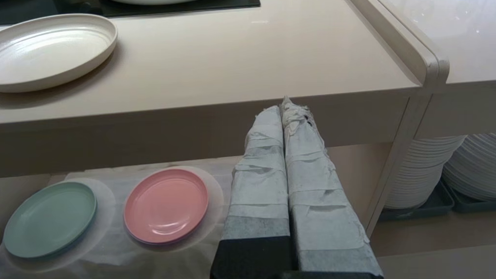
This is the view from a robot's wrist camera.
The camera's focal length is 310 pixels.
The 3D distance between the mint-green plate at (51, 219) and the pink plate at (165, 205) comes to 267 mm.
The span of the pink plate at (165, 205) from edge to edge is 192 mm.
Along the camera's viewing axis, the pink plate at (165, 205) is 730 mm out.
